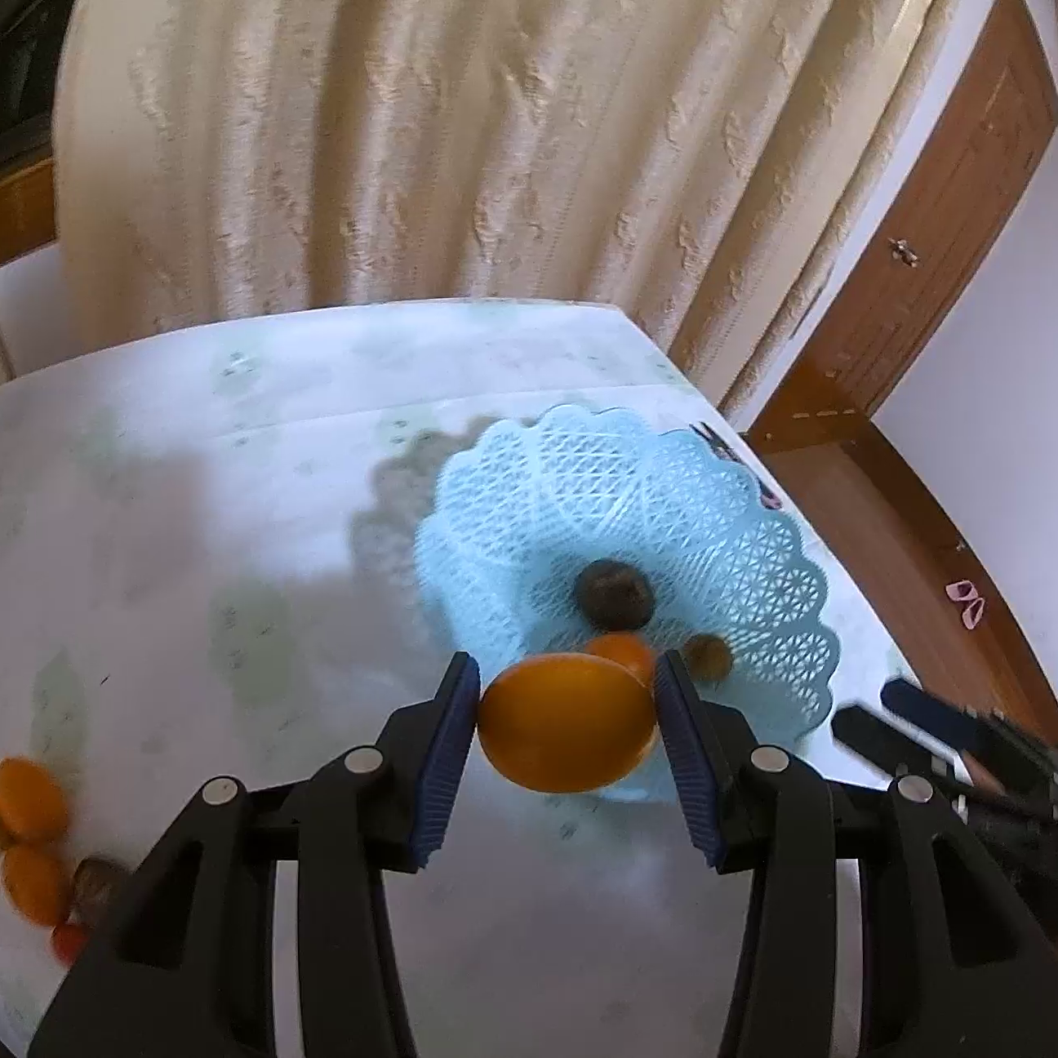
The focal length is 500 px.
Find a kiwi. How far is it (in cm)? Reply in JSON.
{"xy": [614, 595], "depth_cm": 24.4}
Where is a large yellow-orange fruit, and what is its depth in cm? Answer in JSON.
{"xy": [564, 720], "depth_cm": 10.4}
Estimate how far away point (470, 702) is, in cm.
10.6
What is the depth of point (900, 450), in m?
1.98
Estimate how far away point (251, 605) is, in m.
0.21
